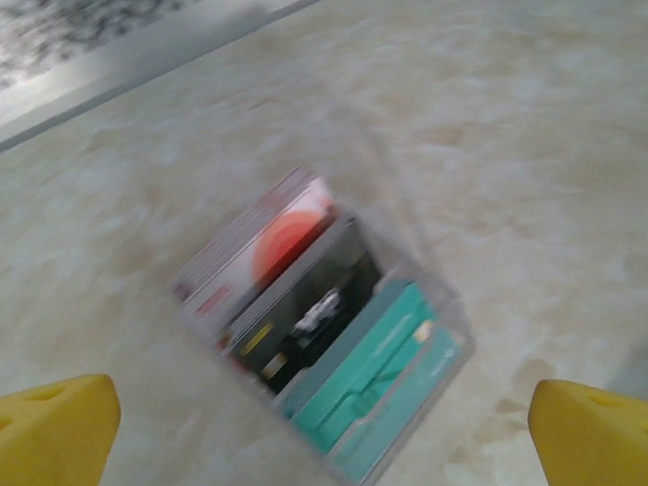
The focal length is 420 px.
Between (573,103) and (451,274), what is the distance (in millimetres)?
186

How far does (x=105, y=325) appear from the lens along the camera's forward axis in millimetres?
277

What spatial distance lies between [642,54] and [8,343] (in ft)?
1.76

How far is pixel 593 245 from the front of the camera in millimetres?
260

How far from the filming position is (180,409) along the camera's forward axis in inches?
9.47

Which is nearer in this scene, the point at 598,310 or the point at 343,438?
the point at 343,438

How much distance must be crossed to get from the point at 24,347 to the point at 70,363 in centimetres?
4.1

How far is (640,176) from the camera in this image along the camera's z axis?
0.28 metres

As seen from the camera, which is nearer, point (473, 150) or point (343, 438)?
point (343, 438)

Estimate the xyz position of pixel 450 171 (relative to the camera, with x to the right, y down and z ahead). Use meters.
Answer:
(0.094, -0.053, 0.308)

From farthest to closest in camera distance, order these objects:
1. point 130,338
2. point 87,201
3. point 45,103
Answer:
1. point 45,103
2. point 87,201
3. point 130,338

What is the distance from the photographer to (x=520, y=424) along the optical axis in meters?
0.21

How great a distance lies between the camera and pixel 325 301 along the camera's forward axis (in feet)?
0.70

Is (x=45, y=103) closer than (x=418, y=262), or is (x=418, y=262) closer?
(x=418, y=262)

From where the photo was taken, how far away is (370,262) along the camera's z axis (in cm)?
22.6

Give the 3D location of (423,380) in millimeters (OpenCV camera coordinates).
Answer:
(52, 72, 215)

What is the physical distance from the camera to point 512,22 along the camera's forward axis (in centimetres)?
39.4

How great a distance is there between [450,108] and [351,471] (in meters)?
0.28

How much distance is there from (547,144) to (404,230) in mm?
130

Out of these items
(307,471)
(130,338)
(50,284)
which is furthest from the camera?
(50,284)

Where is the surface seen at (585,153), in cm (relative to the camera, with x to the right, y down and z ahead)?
(18.8, -6.4, 30.0)

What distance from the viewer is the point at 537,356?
0.23 m

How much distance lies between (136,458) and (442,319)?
186mm
